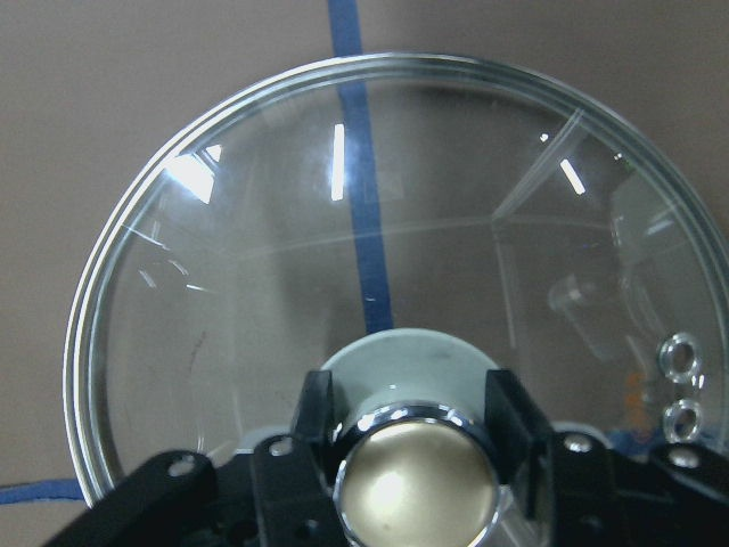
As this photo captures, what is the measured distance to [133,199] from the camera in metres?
0.188

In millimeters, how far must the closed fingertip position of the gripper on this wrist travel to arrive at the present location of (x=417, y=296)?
46

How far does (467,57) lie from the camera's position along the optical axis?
0.180m

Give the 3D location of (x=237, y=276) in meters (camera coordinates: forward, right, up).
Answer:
(0.195, -0.050, -0.002)

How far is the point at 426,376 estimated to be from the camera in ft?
0.473

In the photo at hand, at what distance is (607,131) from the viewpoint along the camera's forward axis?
0.181 meters

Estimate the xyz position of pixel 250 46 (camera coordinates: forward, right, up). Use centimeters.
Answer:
(18.4, -4.3, 7.8)

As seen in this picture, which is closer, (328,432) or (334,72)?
(328,432)

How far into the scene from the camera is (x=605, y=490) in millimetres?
91

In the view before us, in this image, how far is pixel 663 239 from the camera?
186mm

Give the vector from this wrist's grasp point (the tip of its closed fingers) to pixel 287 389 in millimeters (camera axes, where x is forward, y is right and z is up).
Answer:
(41, -44, -6)

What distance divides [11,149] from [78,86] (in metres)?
0.034

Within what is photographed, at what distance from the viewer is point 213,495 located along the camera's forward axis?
0.339 feet

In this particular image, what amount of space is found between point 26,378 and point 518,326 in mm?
188

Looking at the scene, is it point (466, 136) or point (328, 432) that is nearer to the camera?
point (328, 432)

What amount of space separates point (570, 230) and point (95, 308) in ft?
0.560

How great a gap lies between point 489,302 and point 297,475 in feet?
0.371

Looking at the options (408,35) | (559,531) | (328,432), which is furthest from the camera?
(408,35)

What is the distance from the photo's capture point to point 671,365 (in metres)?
0.193

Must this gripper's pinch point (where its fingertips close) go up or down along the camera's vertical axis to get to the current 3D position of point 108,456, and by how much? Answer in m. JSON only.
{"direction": "down", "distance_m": 0.029}

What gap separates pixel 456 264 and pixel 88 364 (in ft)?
0.449

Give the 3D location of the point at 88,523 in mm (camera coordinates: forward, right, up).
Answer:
(88, -47, -42)

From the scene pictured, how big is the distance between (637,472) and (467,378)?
49 millimetres

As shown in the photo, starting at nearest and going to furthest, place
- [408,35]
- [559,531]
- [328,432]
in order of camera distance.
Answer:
[559,531], [328,432], [408,35]

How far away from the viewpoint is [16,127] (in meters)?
0.191

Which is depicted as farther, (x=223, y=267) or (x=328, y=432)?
(x=223, y=267)

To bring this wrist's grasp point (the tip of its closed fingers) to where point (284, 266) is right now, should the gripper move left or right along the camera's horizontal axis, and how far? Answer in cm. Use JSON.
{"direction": "left", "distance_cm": 4.4}
